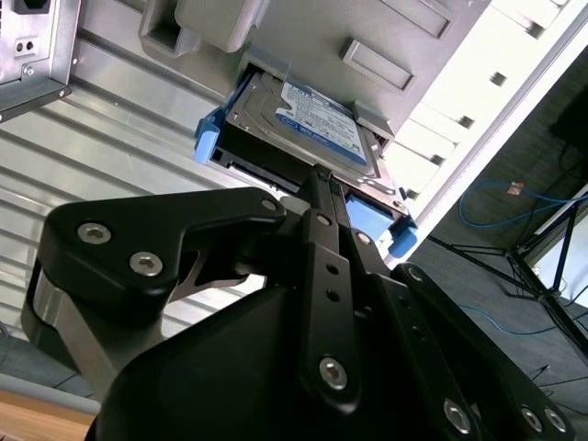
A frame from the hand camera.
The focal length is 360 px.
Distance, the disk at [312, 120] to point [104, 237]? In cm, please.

About 16.5 centimeters

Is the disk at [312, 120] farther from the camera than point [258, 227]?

Yes

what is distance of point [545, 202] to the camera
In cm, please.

About 125.8 centimeters

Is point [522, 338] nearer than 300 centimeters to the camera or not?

Yes

